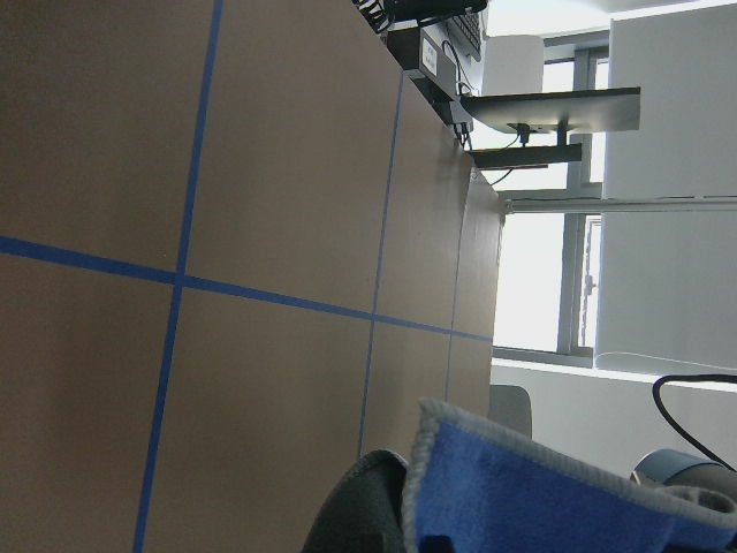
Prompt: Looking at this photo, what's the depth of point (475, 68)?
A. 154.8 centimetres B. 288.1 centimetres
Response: A

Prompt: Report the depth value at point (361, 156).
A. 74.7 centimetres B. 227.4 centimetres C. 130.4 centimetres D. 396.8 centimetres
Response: A

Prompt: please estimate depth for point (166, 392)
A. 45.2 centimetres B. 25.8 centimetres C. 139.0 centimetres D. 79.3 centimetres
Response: A

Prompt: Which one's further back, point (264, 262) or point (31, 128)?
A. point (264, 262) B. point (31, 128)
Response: A

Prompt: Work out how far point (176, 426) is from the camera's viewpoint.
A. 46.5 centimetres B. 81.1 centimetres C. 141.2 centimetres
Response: A

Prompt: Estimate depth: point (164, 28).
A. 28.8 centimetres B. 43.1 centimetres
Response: B

